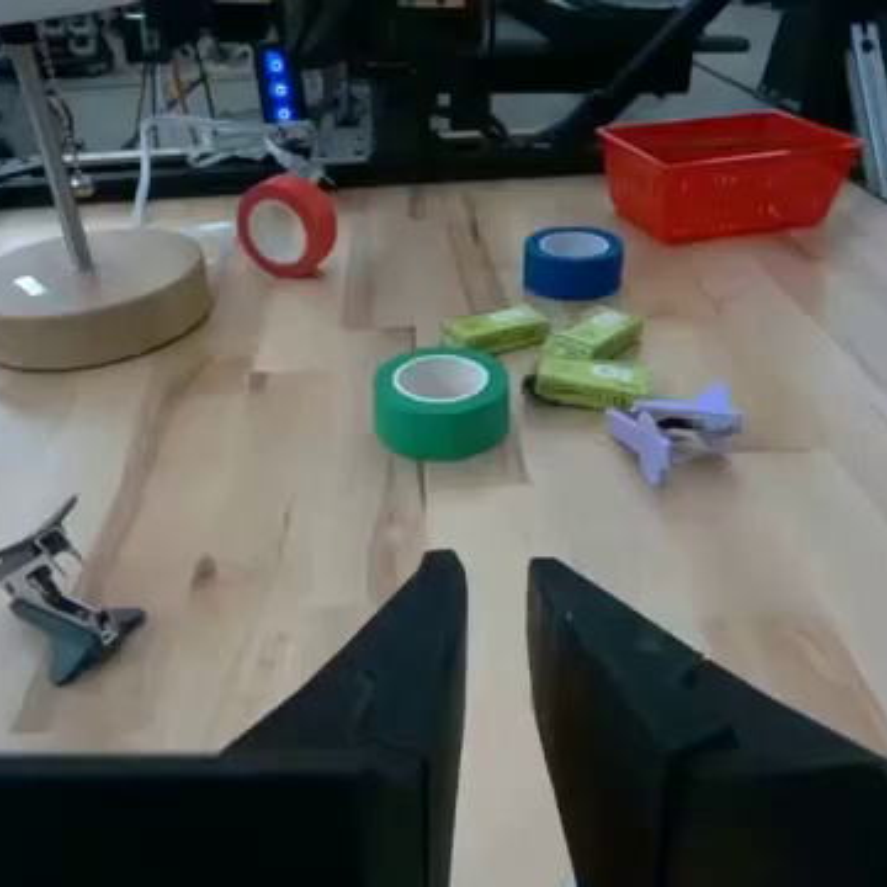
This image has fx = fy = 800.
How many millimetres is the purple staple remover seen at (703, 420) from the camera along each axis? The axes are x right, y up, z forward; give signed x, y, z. [134, 15, 381]
